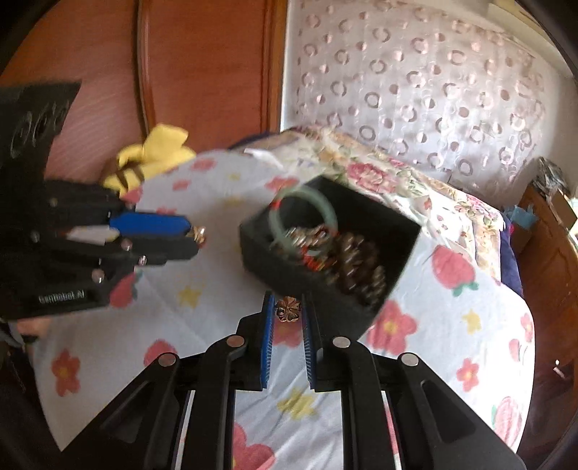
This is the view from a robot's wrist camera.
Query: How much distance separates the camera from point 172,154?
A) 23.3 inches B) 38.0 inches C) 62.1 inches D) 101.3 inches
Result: A
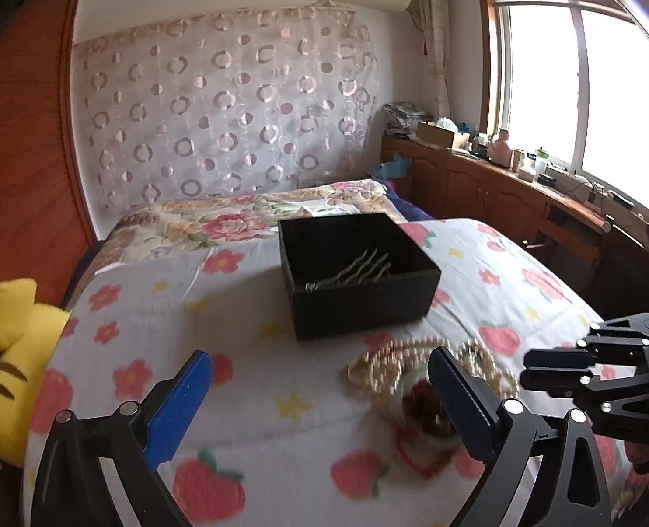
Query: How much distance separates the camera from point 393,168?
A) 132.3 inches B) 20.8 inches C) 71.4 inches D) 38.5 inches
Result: C
